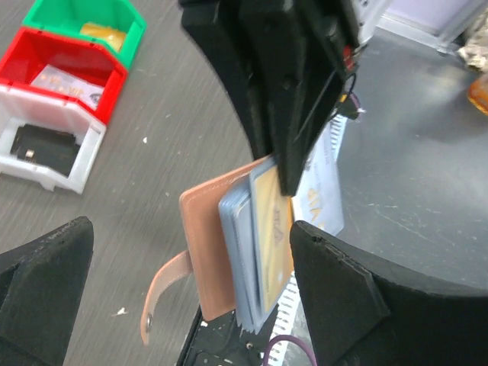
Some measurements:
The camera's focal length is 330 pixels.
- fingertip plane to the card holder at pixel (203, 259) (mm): 8
